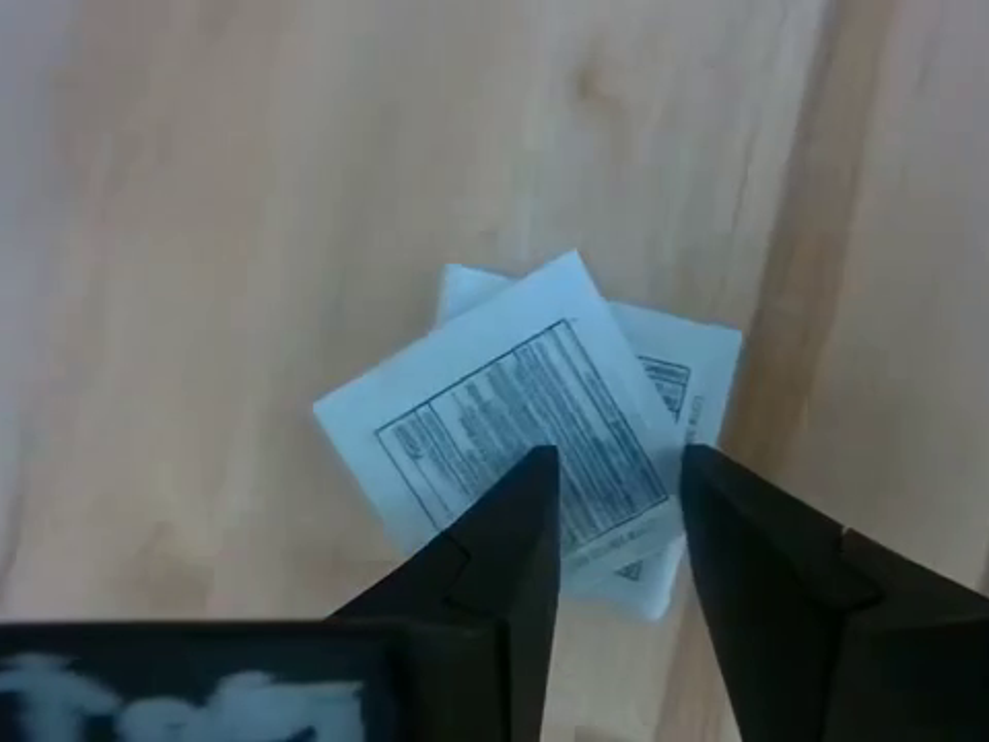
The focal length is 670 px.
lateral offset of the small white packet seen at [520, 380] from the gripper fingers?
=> 19 mm to the left
